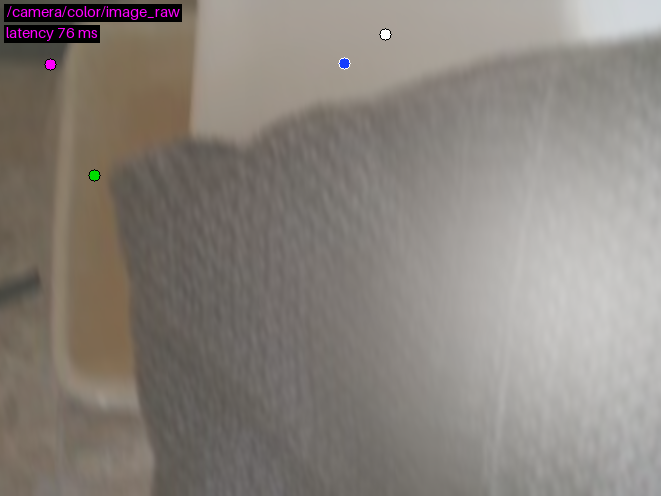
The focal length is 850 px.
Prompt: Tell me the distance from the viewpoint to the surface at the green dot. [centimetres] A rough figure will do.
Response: 72

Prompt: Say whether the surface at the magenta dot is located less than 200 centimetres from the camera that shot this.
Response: yes

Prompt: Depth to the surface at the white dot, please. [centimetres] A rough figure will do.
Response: 24

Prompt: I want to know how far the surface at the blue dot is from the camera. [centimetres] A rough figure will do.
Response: 24

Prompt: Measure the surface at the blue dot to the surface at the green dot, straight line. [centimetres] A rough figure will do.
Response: 52

